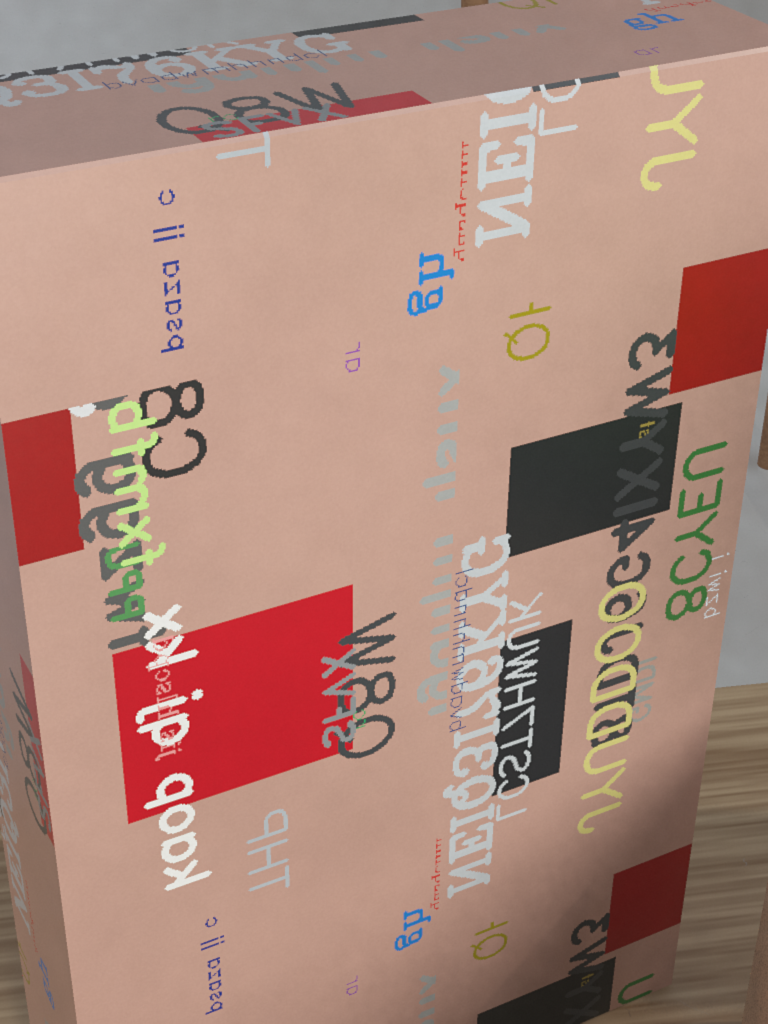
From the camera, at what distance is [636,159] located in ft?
1.187

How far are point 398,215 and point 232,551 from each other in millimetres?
79

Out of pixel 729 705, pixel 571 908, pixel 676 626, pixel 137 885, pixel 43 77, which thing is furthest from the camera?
pixel 729 705

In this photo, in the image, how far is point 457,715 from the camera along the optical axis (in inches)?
16.56

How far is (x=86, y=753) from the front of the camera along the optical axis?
14.57 inches

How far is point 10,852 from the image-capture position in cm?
43.7

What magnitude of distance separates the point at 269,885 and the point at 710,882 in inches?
7.97

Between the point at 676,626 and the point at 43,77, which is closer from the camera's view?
the point at 43,77

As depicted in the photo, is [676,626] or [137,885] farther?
[676,626]

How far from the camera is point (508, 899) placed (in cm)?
46.7

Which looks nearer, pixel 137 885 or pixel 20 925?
pixel 137 885

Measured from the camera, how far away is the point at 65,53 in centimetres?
336.3

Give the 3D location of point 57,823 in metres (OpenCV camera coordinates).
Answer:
(-0.072, 0.069, 0.376)

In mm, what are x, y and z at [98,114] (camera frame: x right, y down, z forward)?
(-54, -76, 325)

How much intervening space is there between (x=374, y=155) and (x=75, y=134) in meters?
0.057

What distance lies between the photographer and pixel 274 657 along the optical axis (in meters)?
0.382

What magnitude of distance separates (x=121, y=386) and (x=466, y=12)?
0.407ft

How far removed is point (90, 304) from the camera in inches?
12.49

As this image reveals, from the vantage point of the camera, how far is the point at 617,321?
38.2 cm

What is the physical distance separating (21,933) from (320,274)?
0.702ft

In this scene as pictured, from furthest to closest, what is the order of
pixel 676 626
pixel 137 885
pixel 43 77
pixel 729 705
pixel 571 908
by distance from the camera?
1. pixel 729 705
2. pixel 571 908
3. pixel 676 626
4. pixel 137 885
5. pixel 43 77

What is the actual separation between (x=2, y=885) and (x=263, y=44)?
1.030ft

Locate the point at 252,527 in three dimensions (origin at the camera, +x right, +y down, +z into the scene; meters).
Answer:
(-0.028, 0.003, 0.361)
